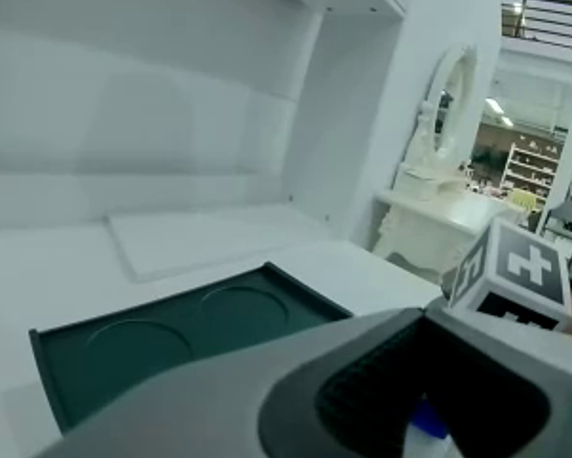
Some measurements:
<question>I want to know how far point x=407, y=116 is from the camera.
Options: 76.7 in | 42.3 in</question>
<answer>42.3 in</answer>
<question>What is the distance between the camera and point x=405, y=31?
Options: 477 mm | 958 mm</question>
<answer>477 mm</answer>
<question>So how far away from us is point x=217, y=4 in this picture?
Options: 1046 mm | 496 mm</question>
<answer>496 mm</answer>
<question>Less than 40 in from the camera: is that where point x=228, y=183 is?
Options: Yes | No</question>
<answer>Yes</answer>
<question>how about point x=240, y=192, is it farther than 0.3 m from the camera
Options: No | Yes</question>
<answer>Yes</answer>
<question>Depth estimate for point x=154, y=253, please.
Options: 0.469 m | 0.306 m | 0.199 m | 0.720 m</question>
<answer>0.469 m</answer>
